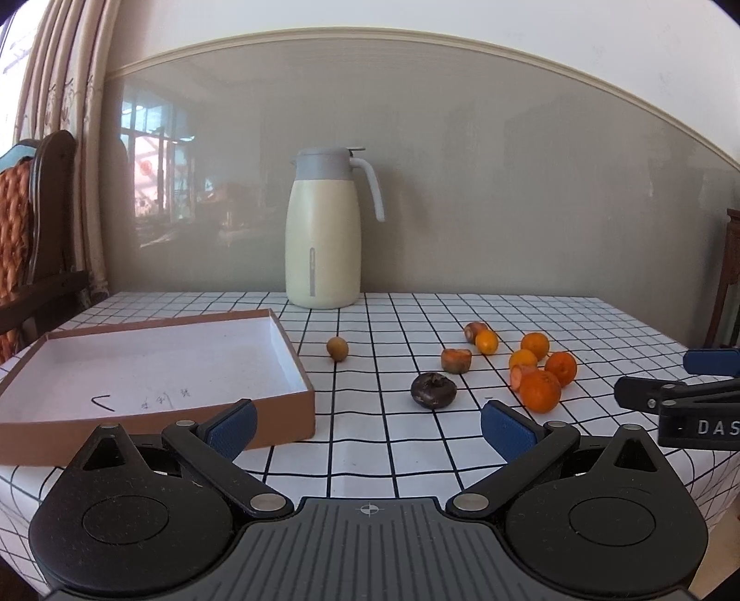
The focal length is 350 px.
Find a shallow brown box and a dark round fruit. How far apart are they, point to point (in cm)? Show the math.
Shallow brown box: at (144, 376), depth ≈ 33.4 cm
Dark round fruit: at (433, 391), depth ≈ 31.7 cm
Gap in the image plane ≈ 31.8 cm
Depth gap = 33.4 - 31.7 = 1.7 cm
Distance = √(gap in the image plane² + depth gap²) = √(31.8² + 1.7²) = 31.8 cm
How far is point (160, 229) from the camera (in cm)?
65.9
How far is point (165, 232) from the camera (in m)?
0.66
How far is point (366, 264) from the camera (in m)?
0.71
